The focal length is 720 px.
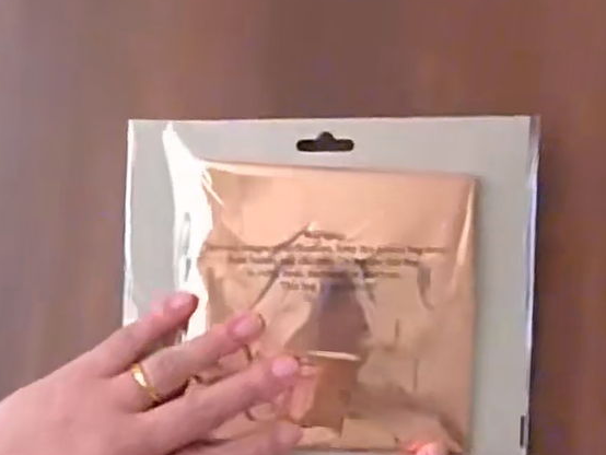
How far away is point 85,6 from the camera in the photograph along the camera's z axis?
1.199ft

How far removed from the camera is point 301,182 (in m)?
0.351

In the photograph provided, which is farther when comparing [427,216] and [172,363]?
[427,216]

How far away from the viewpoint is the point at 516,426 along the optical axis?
34.2cm

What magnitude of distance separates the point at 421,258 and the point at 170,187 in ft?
0.411

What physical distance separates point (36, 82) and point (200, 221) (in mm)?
108

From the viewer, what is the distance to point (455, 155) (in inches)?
13.72

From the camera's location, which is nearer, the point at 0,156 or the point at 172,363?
the point at 172,363

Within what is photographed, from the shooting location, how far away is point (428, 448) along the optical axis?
330 mm

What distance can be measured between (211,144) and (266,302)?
0.266 ft

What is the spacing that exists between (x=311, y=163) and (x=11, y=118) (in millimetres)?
149

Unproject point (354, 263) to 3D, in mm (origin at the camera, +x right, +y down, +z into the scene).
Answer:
(25, 17, 341)

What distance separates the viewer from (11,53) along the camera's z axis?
35.5 cm

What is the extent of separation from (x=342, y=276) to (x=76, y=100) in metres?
0.158

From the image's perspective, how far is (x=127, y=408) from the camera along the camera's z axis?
0.981 feet

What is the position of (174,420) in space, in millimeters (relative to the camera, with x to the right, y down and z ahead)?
(-55, 83, 302)

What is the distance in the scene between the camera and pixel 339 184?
351 millimetres

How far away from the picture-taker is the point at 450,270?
0.343 metres

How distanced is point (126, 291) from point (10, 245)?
2.43 inches

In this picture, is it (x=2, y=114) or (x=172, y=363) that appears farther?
(x=2, y=114)

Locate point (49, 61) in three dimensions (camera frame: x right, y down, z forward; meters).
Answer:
(-0.126, -0.082, 0.358)
